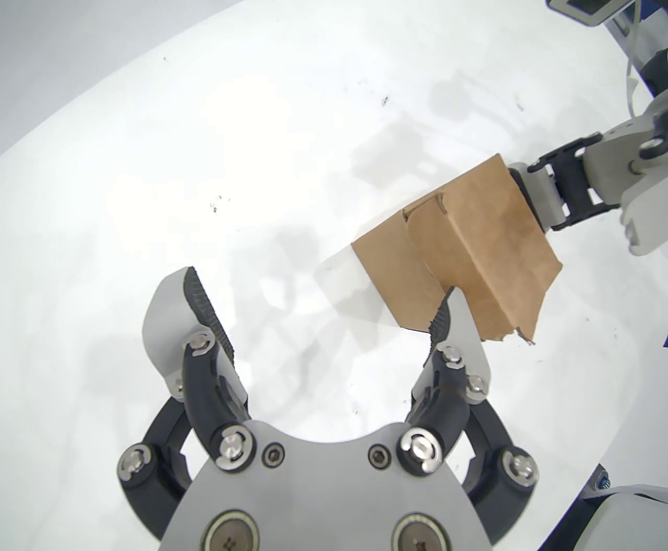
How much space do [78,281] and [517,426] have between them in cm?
38.2

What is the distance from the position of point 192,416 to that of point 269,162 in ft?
0.609

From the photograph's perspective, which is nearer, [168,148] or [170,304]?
[170,304]

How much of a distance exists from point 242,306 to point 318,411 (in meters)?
0.099

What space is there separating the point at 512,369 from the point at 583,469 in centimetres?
16.5

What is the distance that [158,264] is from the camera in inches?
6.86

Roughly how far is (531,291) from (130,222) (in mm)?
250

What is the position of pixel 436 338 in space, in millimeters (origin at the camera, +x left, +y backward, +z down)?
(-46, -103, 23)

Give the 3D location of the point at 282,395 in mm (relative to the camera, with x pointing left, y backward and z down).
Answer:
(32, -184, 84)

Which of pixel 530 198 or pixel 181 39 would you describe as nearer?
pixel 530 198

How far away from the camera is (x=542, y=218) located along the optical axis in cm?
16.4

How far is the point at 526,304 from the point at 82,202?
0.280 metres

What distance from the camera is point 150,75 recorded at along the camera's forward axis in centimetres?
18.2

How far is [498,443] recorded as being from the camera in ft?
0.236

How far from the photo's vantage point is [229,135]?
19.1 centimetres

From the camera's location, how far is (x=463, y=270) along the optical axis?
0.351 feet

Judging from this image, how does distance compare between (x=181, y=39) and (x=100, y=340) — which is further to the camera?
(x=181, y=39)

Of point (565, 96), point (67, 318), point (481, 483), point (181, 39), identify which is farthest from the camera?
point (565, 96)

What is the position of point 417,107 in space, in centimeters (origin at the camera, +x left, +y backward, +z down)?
(-8.6, -22.6, -16.4)

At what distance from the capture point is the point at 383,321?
204 mm

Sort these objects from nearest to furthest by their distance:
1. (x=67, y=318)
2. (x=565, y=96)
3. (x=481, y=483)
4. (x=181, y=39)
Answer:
(x=481, y=483) → (x=67, y=318) → (x=181, y=39) → (x=565, y=96)

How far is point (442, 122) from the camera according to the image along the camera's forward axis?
9.07 inches

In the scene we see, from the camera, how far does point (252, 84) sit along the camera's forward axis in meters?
0.197
